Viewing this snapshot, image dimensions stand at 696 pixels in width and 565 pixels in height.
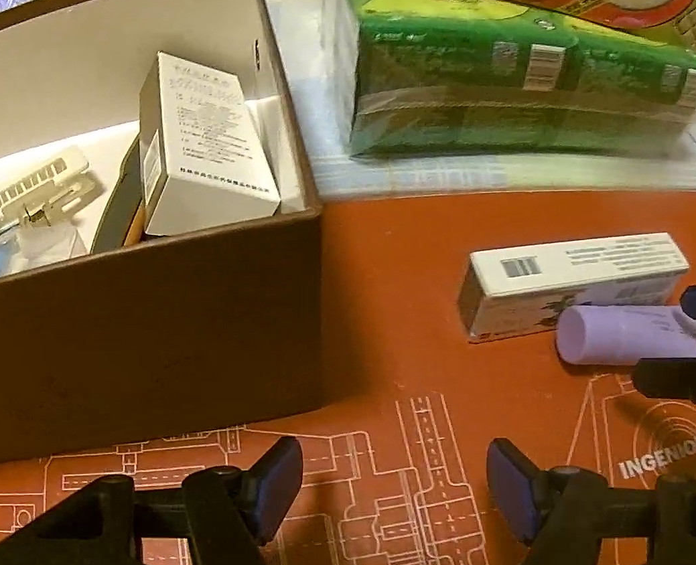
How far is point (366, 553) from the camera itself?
0.575 feet

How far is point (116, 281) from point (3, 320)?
39mm

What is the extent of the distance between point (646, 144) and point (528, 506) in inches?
13.26

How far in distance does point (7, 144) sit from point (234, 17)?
19.7 cm

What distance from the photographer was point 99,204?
28.6 cm

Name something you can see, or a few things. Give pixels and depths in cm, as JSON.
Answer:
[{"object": "brown box", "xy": [96, 329], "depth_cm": 13.0}, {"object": "red mat", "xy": [410, 249], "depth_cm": 27.3}]

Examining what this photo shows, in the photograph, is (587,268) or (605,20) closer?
(587,268)

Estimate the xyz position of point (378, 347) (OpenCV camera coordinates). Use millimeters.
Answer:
(14, 31, 235)

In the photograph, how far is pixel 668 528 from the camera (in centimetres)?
6.2

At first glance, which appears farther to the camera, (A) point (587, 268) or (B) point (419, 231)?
(B) point (419, 231)

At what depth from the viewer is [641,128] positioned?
12.22 inches

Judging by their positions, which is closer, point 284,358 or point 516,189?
point 284,358

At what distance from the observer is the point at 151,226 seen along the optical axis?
220mm

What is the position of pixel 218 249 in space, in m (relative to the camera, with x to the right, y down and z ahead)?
(-0.032, -0.008, 0.120)

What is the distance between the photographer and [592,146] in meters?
0.326

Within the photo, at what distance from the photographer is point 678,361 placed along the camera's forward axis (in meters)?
0.171

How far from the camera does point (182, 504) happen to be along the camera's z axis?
8.8 centimetres

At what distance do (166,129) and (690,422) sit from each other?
305 mm
